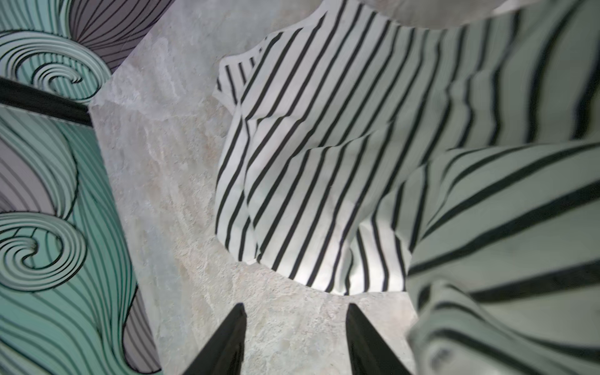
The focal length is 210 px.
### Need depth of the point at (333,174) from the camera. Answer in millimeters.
220 millimeters

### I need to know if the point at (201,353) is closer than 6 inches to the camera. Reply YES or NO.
YES

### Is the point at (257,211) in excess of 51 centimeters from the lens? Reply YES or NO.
NO

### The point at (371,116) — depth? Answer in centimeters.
21.5 centimeters

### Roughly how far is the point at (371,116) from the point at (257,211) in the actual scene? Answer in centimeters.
16.0 centimeters

